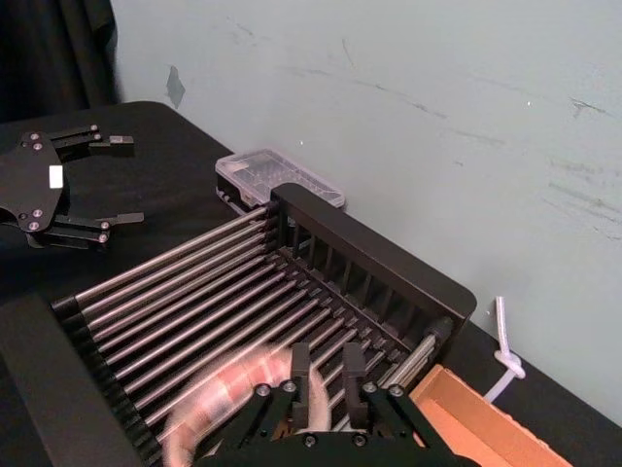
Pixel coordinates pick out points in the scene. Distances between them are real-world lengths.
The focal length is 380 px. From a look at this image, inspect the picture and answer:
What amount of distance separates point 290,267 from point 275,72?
0.25 meters

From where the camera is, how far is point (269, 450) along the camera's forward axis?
0.371 feet

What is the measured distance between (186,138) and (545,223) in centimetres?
54.9

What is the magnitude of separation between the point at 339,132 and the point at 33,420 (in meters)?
0.36

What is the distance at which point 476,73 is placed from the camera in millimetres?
296

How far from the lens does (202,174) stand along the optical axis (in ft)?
1.83

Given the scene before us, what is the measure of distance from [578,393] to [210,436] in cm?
31.2

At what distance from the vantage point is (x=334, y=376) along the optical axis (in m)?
0.31

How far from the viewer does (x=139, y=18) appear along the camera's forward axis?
2.300ft

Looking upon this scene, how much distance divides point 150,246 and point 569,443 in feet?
1.42

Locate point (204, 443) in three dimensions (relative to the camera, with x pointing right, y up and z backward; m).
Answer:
(-0.073, -0.137, -0.255)

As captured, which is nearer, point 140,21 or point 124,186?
point 124,186

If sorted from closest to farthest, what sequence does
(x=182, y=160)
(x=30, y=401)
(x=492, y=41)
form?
(x=30, y=401), (x=492, y=41), (x=182, y=160)

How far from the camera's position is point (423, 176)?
36.8 centimetres

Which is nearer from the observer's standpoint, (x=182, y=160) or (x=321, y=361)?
(x=321, y=361)

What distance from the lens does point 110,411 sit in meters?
0.20

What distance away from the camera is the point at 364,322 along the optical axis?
35.4 cm

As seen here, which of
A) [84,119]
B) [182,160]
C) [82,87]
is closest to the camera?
[182,160]

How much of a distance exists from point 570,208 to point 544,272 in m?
0.06

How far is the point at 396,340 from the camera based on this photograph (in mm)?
333

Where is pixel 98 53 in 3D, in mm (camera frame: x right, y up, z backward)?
(-488, 424, -862)

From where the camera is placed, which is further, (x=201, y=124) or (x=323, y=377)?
(x=201, y=124)

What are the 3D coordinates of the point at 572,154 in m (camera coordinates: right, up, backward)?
(0.184, 0.060, -0.268)
